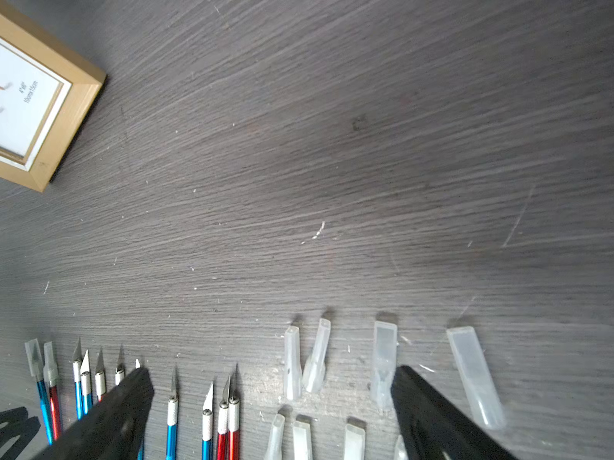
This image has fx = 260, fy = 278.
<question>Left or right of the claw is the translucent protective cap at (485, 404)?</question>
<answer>Right</answer>
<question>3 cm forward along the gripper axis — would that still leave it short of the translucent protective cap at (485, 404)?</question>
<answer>Nope</answer>
